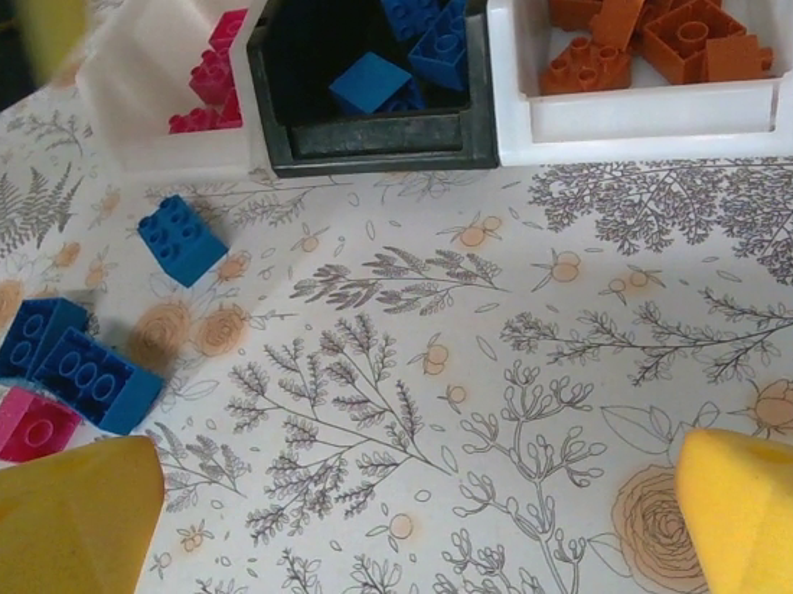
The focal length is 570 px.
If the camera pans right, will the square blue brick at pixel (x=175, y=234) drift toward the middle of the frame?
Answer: no
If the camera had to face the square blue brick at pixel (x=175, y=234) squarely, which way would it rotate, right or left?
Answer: left
